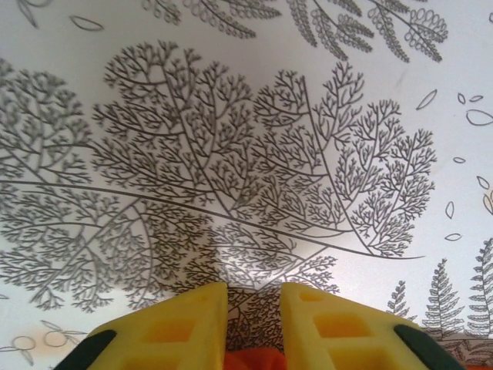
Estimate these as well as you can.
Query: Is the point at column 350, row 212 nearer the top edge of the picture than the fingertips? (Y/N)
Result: Y.
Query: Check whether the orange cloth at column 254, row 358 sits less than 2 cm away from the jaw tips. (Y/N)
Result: N.
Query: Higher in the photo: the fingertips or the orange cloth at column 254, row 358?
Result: The fingertips.
